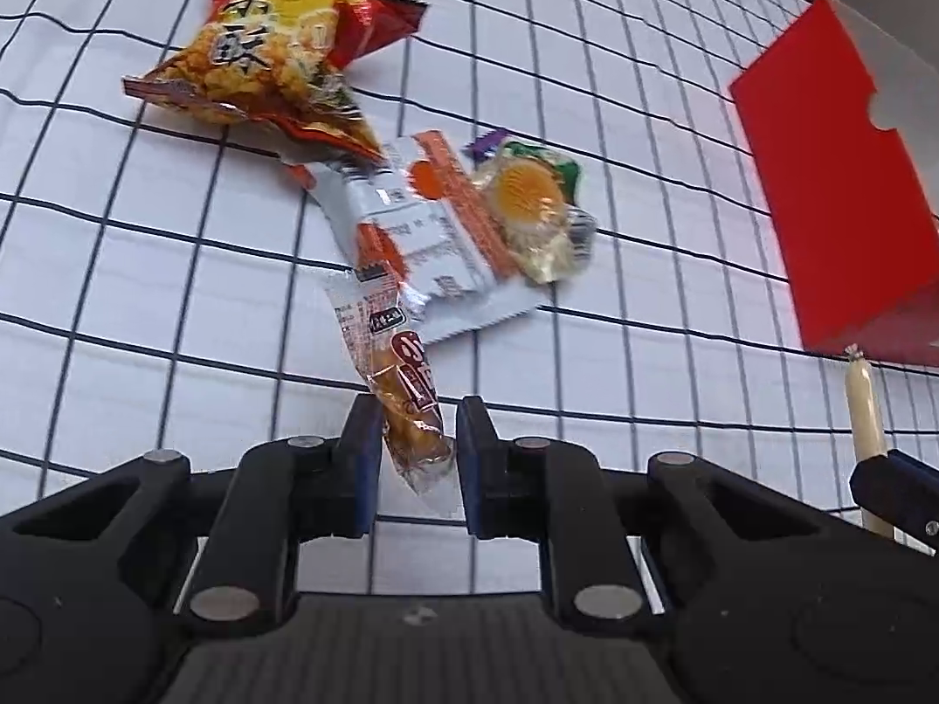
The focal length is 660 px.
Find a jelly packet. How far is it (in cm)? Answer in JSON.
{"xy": [378, 333], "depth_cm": 16.4}
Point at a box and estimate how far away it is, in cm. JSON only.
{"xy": [912, 258], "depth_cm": 26.7}
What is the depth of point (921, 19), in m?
1.66
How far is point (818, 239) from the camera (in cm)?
33.6
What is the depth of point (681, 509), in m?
0.08
